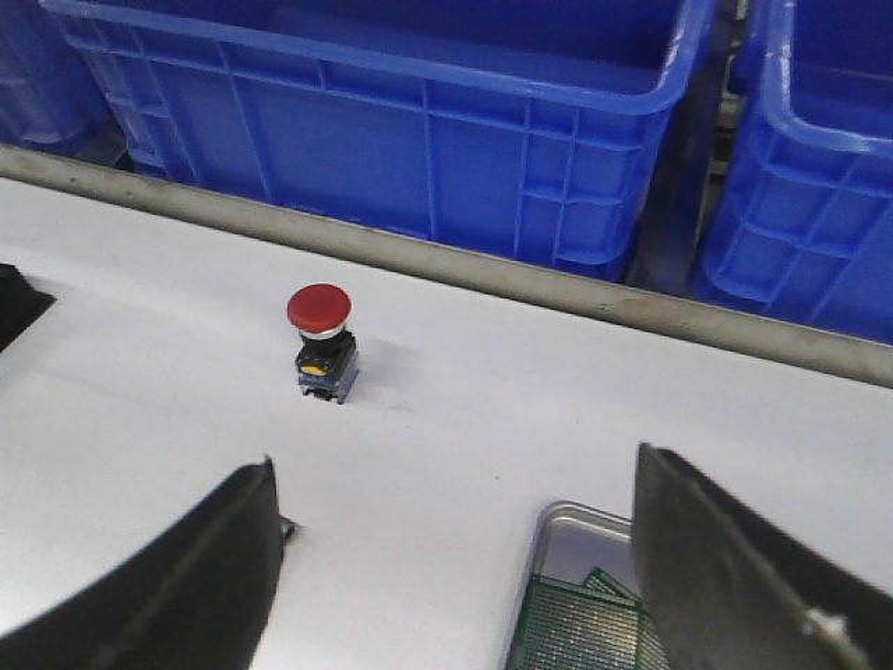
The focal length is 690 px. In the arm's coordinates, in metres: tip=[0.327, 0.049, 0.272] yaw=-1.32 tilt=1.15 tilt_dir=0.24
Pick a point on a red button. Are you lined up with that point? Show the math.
Red button: pixel (321, 306)
Spot straight below the gripper: below the picture
Error right in the picture ≈ -0.076 m
Error up in the picture ≈ 0.236 m
Picture right, in the arm's axes = (cos(yaw), sin(yaw)) = (cos(-1.32), sin(-1.32)) = (0.248, -0.969)
Picture up, in the arm's axes = (-sin(yaw), cos(yaw)) = (0.969, 0.248)
Move = error right × picture right + error up × picture up = -0.076 × (0.248, -0.969) + 0.236 × (0.969, 0.248) = (0.210, 0.132) m
Goal = tip + move = (0.327, 0.049) + (0.210, 0.132) = (0.537, 0.181) m
Distance to move = √(0.210² + 0.132²) = 0.248 m
Lined up (within 0.02 m)? 0.248 ≥ 0.02, so no
